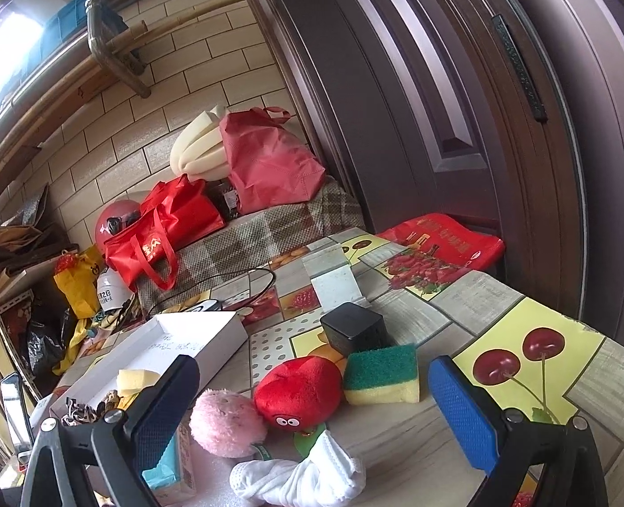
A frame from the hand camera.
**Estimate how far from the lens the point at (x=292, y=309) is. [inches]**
16.2 in

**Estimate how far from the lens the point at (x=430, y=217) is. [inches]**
28.7 in

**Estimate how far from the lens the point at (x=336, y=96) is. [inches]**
27.9 in

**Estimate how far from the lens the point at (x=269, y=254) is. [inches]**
30.6 in

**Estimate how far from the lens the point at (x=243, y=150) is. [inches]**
28.6 in

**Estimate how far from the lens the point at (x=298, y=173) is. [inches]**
28.1 in

